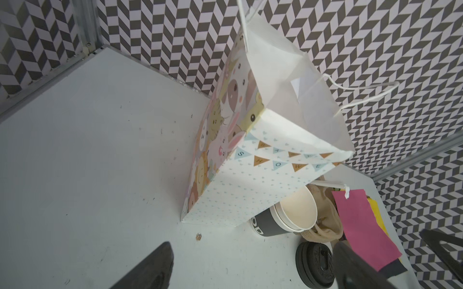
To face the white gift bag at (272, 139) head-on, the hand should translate 2.1 cm to the right and 4.2 cm up.
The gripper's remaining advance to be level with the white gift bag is 6.1 cm.
